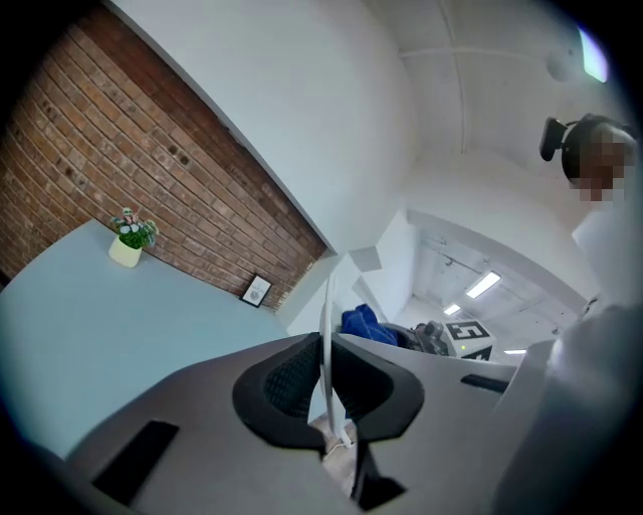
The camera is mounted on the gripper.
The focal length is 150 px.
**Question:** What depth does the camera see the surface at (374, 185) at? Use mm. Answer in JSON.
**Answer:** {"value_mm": 1092}

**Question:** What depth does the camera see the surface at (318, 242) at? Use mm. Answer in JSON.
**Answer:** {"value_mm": 1185}

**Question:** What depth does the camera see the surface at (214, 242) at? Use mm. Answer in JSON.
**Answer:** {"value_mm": 691}

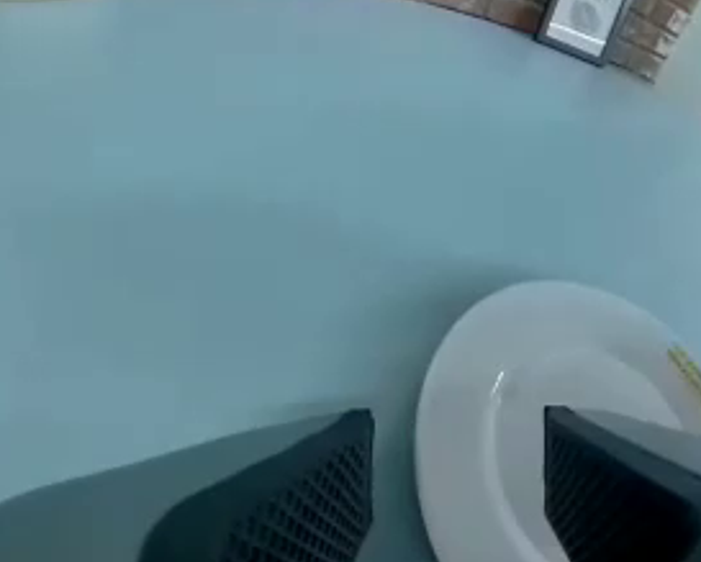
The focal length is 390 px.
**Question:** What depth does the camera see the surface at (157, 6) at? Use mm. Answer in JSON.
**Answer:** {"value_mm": 307}

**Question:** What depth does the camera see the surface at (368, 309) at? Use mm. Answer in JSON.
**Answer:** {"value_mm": 160}

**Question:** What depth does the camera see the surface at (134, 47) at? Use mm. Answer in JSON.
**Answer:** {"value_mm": 256}

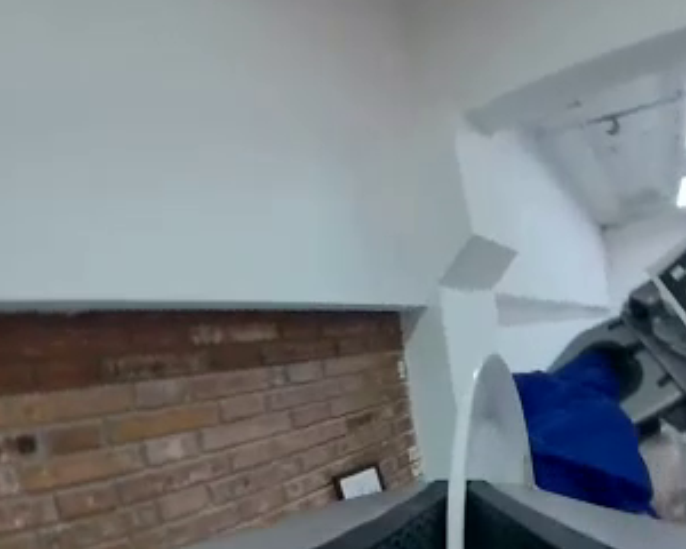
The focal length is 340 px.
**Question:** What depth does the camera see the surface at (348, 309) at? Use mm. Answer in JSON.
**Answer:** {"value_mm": 1031}

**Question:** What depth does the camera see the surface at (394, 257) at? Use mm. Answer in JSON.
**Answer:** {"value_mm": 1096}

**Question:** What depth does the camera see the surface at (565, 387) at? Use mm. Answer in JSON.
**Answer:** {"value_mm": 186}

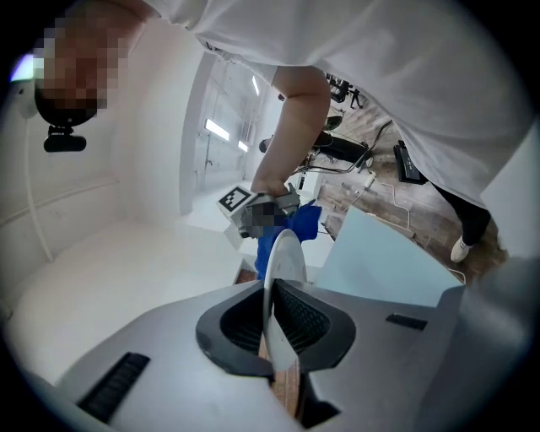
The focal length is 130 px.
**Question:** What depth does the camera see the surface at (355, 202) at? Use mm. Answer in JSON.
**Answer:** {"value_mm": 1749}

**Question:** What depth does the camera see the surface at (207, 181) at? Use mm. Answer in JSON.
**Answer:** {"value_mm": 3017}

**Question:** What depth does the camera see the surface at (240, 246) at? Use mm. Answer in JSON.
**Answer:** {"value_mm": 1152}

